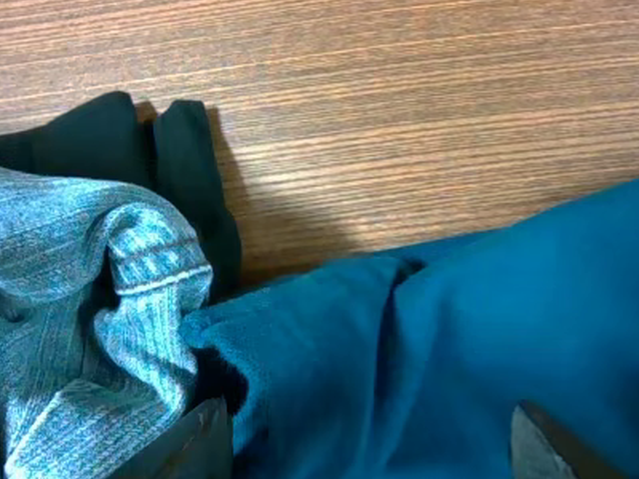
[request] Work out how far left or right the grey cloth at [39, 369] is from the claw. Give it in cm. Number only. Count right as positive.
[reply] -7.2
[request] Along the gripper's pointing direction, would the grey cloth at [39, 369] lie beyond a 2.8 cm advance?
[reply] no
